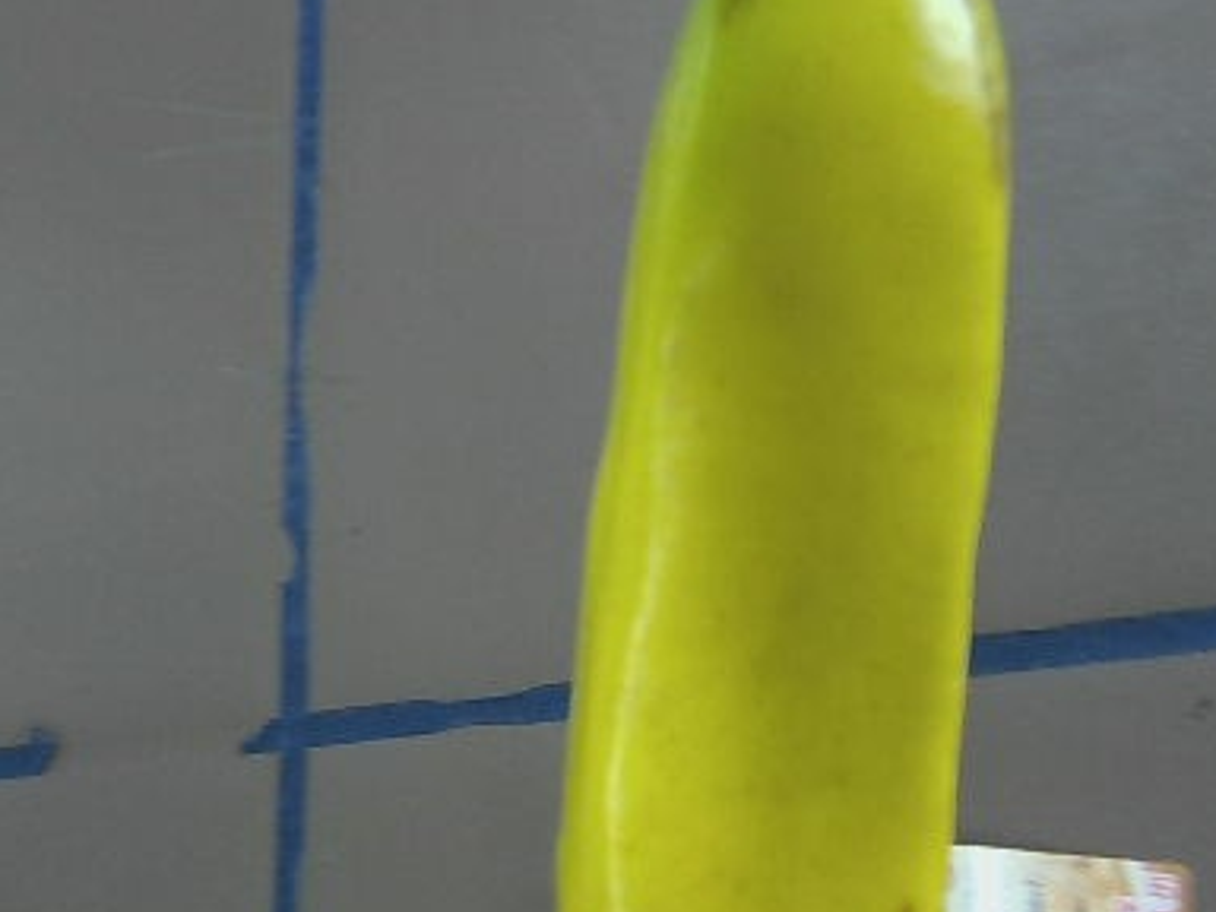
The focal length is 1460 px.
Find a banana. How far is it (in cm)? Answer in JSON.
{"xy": [805, 384], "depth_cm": 10.6}
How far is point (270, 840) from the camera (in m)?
0.42
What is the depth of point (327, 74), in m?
0.49
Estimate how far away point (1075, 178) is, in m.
0.38
